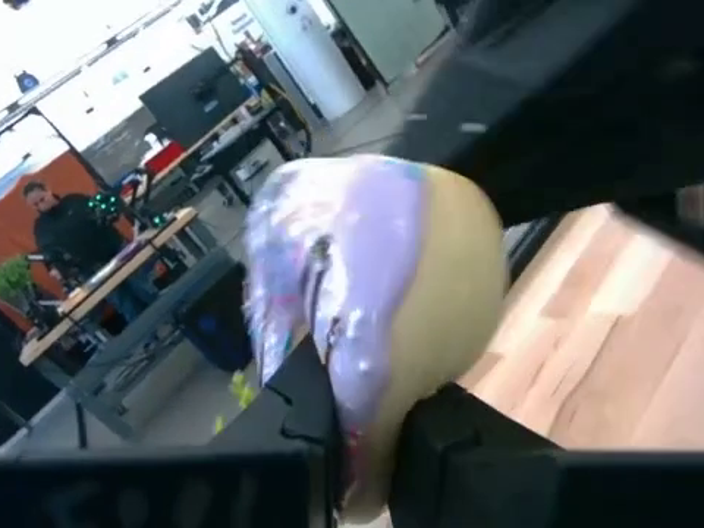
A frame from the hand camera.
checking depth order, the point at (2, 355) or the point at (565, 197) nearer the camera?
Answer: the point at (565, 197)
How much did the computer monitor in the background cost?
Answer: Can't tell from the photo.
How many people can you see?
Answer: I can see one person.
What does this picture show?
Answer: A black gripper holds a donut-like object with shiny lilac icing and a cream-coloured base, in a workshop-like room with desks, equipment and a person in dark clothes in the background.
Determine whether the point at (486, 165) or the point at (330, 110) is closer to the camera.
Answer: the point at (486, 165)
